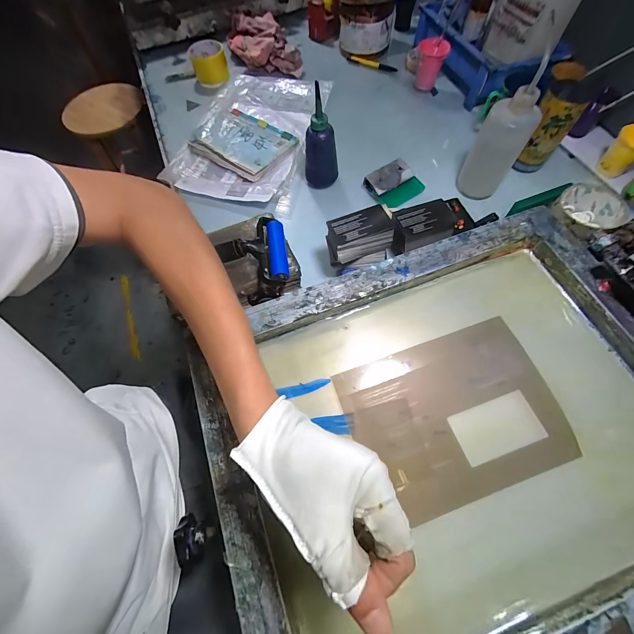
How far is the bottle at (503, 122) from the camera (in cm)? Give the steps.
Edges: (550, 49), (459, 193)
Real size ~ 27.8 cm
Size in pixels = sqrt((550 - 459)**2 + (193 - 49)**2) = 170 px
Focal length ~ 290 px
Distance = focal length * real size / size in pixels = 290 * 27.8 / 170 = 47.4 cm
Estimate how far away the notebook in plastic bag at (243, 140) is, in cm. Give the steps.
Edges: (189, 145), (298, 140)
Real size ~ 24.5 cm
Size in pixels = sqrt((298 - 189)**2 + (145 - 140)**2) = 109 px
Distance = focal length * real size / size in pixels = 290 * 24.5 / 109 = 65.2 cm
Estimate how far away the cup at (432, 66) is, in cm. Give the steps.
Edges: (441, 37), (417, 89)
Real size ~ 13.1 cm
Size in pixels = sqrt((441 - 417)**2 + (89 - 37)**2) = 57 px
Distance = focal length * real size / size in pixels = 290 * 13.1 / 57 = 66.6 cm
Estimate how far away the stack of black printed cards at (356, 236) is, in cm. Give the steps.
Edges: (327, 247), (394, 224)
Real size ~ 11.0 cm
Size in pixels = sqrt((394 - 327)**2 + (247 - 224)**2) = 71 px
Distance = focal length * real size / size in pixels = 290 * 11.0 / 71 = 44.9 cm
